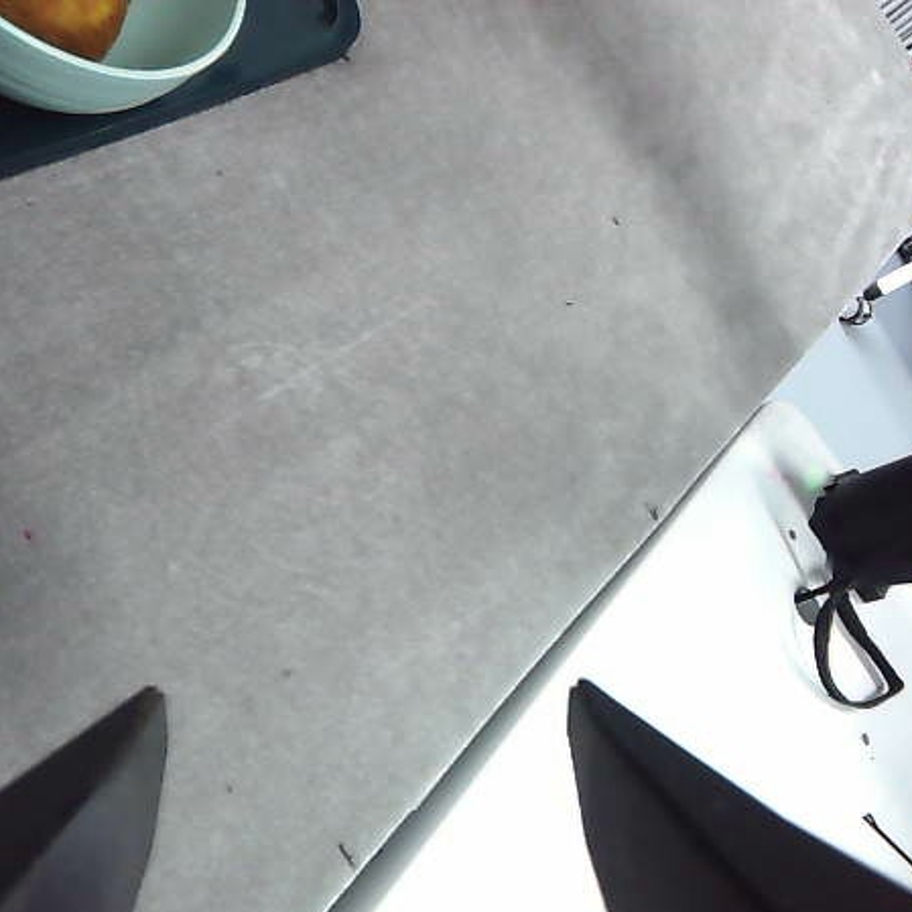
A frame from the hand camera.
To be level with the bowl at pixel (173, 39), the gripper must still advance 25.4 centimeters.
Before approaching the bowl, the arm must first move 7.0 centimeters left and 10.5 centimeters up.
